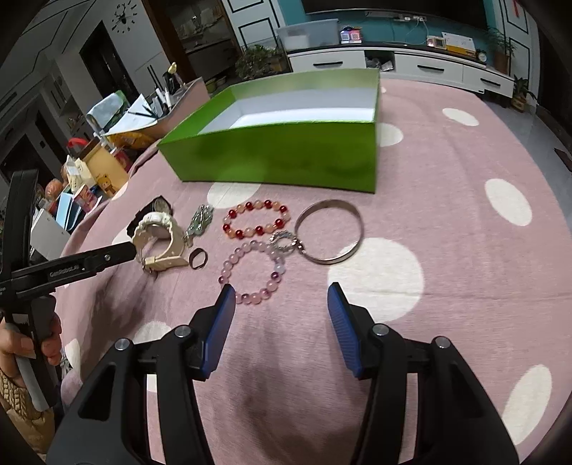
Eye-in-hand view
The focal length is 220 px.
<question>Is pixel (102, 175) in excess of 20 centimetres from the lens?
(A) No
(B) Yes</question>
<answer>(B)</answer>
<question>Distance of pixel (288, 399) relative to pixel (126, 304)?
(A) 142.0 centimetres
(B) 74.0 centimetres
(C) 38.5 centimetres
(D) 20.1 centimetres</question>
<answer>(D)</answer>
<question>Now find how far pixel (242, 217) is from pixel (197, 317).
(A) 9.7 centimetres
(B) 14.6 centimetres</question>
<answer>(B)</answer>
